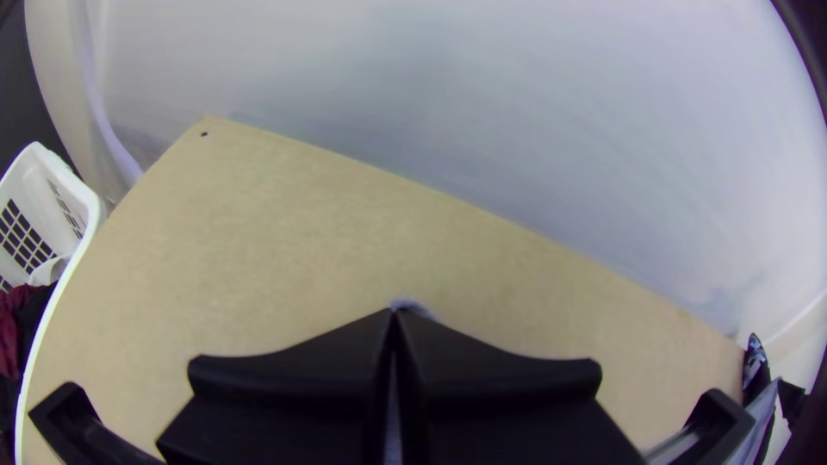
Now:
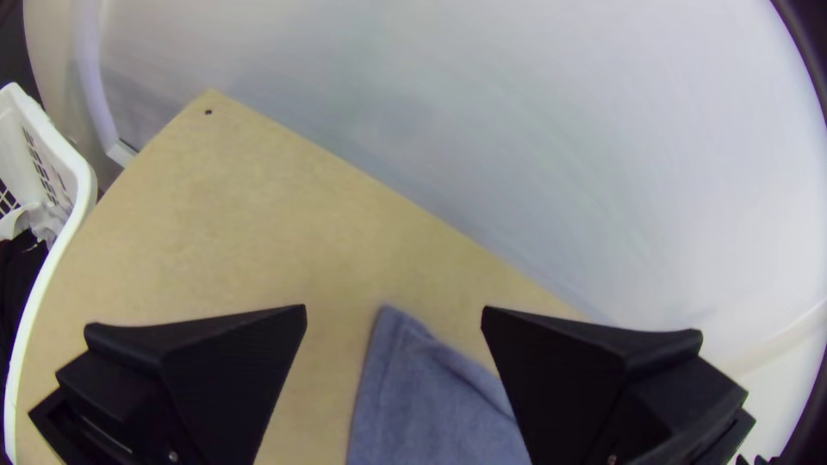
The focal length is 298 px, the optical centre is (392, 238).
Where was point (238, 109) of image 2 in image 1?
[232, 127]
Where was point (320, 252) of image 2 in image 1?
[315, 249]
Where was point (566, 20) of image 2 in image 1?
out of view
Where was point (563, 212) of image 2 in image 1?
[606, 174]
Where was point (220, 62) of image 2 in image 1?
[218, 93]
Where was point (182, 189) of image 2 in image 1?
[175, 204]
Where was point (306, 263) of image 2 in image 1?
[299, 262]
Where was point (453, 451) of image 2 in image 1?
out of view
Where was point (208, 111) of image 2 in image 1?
[204, 133]
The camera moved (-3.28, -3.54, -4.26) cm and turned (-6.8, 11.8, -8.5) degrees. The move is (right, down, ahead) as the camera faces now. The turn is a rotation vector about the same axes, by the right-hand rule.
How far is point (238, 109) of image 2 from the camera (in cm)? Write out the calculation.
Same point in image 1: (232, 127)
Lens distortion: too large to triangulate
Depth ≈ 23.2 cm
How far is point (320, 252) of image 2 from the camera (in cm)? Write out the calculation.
Same point in image 1: (315, 249)
Lens distortion: small
Without the rotation = (315, 249) rotated by (6.8, -11.8, 8.5) degrees = (246, 196)
Shift in x = 246 - 320 = -74 px
Pixels from centre = 246 - 392 = -146 px
Depth = (focal length · move right - pixels from centre · move ahead) / shift = (298 · (-3.28) - (-146) · (-4.26)) / (-74) = (-977.44 - 621.96) / (-74) = -1599.4 / (-74) = 21.6 cm
